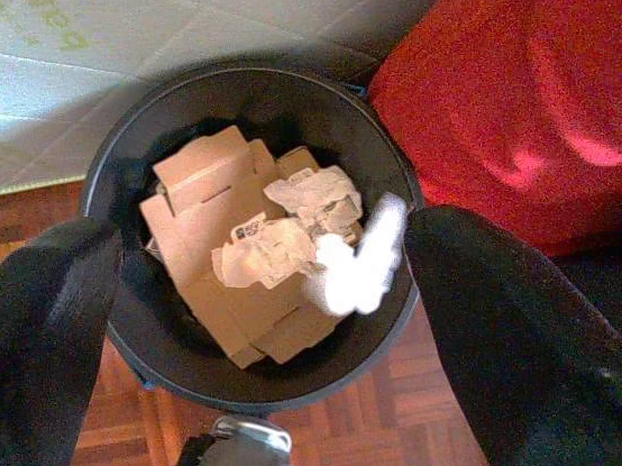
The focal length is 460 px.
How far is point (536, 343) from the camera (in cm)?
6.2
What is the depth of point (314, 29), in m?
0.386
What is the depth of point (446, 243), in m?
0.085
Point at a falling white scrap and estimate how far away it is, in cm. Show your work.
Location: (363, 268)
Endpoints: (317, 242), (400, 265)
Size in pixels = √((400 - 317)² + (265 - 242)²) = 86 px
Physical size ≈ 7.8 cm
Depth = focal length · physical size / size in pixels = 460 · 7.8 / 86 = 41.7 cm
